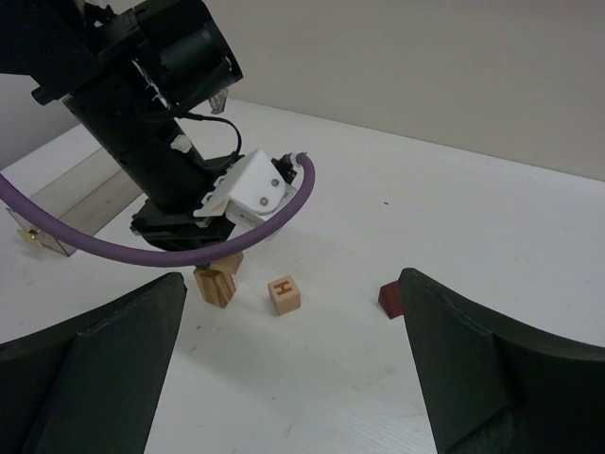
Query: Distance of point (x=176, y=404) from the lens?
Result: 15 in
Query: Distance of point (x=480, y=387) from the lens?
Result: 3 in
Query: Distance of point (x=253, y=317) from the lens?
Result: 17 in
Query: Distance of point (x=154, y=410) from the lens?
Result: 5 in
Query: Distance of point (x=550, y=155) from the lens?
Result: 23 in
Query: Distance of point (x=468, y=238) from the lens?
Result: 20 in
